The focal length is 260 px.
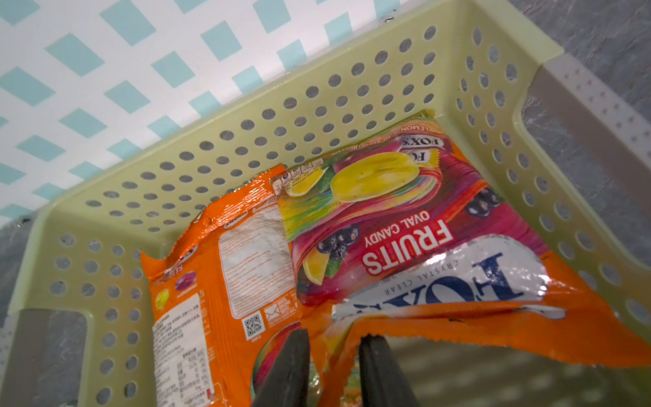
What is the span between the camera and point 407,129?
17.8 cm

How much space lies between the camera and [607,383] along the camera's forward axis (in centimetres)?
12.0

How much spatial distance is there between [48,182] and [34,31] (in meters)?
0.195

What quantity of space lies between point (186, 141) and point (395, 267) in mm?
142

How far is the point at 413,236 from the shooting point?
136 mm

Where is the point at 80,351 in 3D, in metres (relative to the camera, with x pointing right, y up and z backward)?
(-0.208, -0.117, -0.231)

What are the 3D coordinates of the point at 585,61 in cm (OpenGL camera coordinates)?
(19.3, 9.8, -18.6)

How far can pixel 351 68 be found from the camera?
0.154 metres

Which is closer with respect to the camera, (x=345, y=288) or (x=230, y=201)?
(x=345, y=288)

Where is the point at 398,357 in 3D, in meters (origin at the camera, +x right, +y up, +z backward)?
(0.042, -0.083, -0.150)

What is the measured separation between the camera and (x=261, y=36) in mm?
289

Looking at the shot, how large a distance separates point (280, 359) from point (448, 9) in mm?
176

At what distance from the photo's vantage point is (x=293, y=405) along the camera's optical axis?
0.219 feet

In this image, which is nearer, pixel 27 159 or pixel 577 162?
pixel 577 162

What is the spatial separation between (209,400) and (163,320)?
2.42 inches

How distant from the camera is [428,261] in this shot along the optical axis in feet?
0.409

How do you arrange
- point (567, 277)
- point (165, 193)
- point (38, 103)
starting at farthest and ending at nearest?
point (38, 103), point (165, 193), point (567, 277)

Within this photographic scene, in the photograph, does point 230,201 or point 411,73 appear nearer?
point 411,73

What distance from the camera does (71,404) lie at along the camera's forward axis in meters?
0.200

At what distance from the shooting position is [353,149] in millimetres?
178

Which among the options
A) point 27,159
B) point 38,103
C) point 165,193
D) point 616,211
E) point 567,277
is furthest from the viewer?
point 27,159

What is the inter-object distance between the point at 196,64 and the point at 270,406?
324 mm

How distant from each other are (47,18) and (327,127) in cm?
26.1
